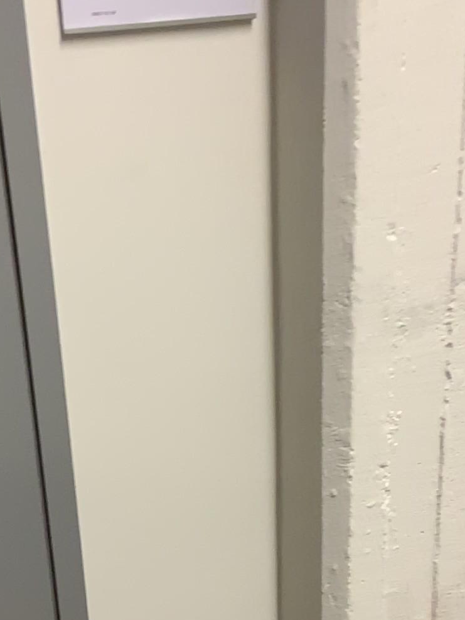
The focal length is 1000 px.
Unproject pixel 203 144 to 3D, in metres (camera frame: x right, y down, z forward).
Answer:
(-0.03, -0.17, 1.08)

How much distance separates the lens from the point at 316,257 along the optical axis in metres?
1.11

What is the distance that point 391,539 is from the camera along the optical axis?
1.22 m

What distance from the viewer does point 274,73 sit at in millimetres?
1090

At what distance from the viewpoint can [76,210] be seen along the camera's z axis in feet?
3.37

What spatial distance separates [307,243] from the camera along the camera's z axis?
44.5 inches

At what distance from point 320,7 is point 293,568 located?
2.19 feet

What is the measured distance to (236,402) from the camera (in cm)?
119

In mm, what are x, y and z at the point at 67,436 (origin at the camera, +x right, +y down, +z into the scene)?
(-181, 138, 1079)

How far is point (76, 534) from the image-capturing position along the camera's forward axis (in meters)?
1.12

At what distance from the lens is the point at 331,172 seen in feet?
3.43

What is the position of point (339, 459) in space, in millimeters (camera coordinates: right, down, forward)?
(123, 172, 1146)

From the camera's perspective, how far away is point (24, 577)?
110 centimetres
